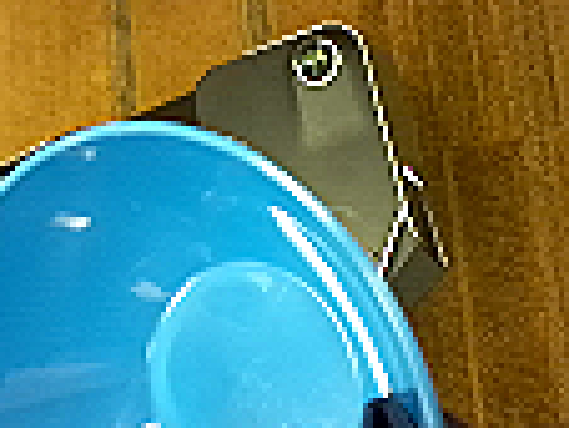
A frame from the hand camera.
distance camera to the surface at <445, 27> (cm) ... 71.8
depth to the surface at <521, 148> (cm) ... 66.3
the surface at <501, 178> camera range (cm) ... 67.2
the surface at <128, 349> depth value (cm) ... 19.9
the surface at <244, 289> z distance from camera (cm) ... 18.6
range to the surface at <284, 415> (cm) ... 17.2
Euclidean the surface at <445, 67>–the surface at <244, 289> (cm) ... 65.4
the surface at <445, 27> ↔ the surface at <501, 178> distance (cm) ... 26.3
